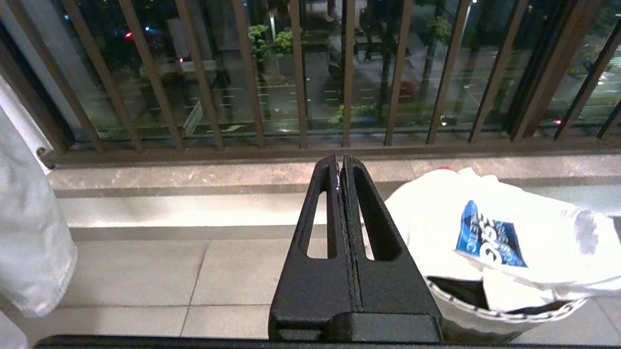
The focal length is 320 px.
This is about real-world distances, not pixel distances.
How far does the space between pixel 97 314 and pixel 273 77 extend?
0.88 m

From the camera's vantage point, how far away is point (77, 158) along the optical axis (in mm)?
1011

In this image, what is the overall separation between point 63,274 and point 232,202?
1.645 ft

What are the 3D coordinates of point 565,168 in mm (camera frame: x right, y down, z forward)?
(758, -25, 926)

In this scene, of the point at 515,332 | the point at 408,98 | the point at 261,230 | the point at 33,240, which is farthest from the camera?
the point at 261,230

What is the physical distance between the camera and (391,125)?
0.92 metres

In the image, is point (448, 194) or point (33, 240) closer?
point (33, 240)

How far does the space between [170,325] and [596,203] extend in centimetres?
138.3

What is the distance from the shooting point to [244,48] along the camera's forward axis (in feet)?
2.59

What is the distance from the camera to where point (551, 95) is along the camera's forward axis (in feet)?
2.85

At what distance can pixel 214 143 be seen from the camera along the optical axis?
99.2 cm

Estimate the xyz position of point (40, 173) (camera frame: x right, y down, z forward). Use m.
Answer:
(-0.445, -0.006, 0.528)

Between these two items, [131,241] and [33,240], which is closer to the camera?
[33,240]

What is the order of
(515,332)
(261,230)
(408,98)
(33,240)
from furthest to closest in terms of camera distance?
(261,230) > (408,98) > (515,332) > (33,240)

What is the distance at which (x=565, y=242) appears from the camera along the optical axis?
2.094 ft

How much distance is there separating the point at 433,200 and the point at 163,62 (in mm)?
759

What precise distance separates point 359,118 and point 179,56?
0.52 metres

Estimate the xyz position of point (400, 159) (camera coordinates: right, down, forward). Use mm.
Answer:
(284, -55, 984)

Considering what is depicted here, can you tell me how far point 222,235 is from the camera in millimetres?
1126

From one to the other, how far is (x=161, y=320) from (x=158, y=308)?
42mm

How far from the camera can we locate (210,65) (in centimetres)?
83.1

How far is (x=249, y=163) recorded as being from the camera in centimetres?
100.4

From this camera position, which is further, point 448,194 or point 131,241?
point 131,241
